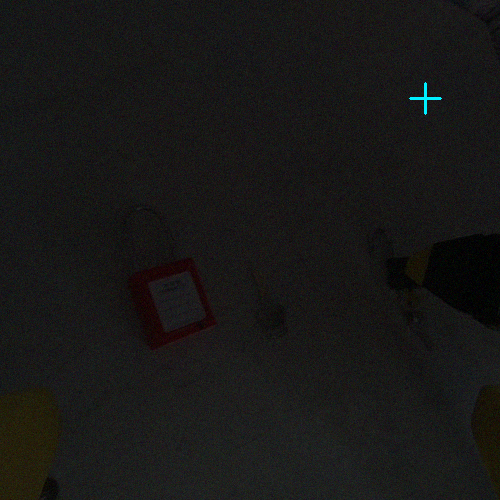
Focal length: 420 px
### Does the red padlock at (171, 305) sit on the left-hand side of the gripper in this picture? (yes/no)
Yes.

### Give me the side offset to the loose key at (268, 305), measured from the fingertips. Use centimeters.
0.4 cm right.

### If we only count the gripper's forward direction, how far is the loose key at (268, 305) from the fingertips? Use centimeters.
18.4 cm.

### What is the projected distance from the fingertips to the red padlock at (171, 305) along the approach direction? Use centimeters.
13.5 cm.

